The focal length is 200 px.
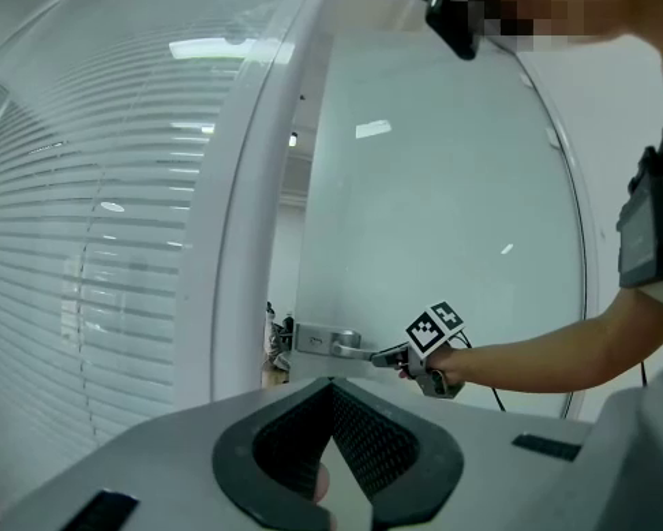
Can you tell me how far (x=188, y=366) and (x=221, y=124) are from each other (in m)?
0.247

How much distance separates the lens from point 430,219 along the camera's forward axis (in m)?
0.586

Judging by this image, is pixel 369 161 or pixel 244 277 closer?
pixel 244 277

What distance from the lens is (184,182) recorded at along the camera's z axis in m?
0.172

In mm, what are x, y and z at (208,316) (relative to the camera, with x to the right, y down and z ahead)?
(-109, 44, 162)

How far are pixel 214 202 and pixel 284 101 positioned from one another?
0.443 ft

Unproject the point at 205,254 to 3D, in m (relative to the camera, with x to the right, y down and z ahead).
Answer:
(-0.113, -0.011, 0.167)

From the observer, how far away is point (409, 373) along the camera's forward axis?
348 mm

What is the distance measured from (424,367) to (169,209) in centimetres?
43.3

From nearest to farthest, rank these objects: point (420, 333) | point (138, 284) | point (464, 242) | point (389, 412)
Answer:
1. point (389, 412)
2. point (138, 284)
3. point (420, 333)
4. point (464, 242)

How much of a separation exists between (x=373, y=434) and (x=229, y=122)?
27.6cm

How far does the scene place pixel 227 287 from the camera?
0.542 feet

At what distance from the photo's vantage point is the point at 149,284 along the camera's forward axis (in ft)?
0.524

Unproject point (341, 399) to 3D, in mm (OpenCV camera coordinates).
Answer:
(6, 66, 90)

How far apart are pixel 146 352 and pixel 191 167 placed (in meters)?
0.195

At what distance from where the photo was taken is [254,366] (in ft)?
0.560

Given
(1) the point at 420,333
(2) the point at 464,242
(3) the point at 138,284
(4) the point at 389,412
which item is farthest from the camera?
(2) the point at 464,242

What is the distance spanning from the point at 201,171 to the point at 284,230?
3.532 m

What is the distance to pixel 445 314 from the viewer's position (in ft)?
1.069

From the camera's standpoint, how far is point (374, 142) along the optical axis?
682 millimetres

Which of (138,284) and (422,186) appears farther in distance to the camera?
(422,186)

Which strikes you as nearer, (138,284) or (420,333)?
(138,284)

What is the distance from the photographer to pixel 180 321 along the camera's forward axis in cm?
16.1
